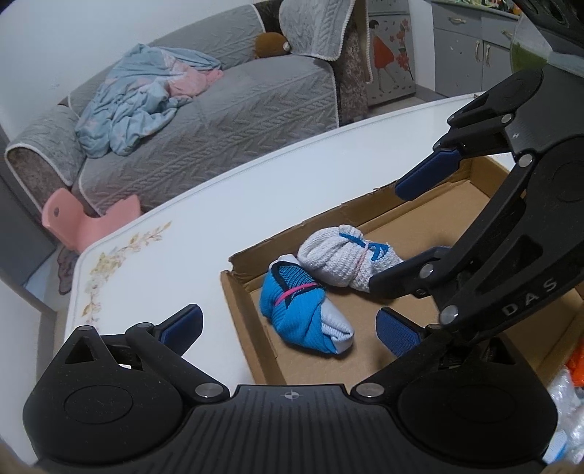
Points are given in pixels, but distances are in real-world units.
The direct distance between the spot at pixel (208, 438) and the spot at pixel (189, 96) works out to 127.4 centimetres.
From the look of it, the spot at pixel (208, 438) is 4.3 centimetres from the camera.
The camera is separated from the spot at pixel (329, 333) by 19.3 centimetres.
Of the spot at pixel (381, 334) and the spot at pixel (403, 245), the one nearer the lens is the spot at pixel (381, 334).
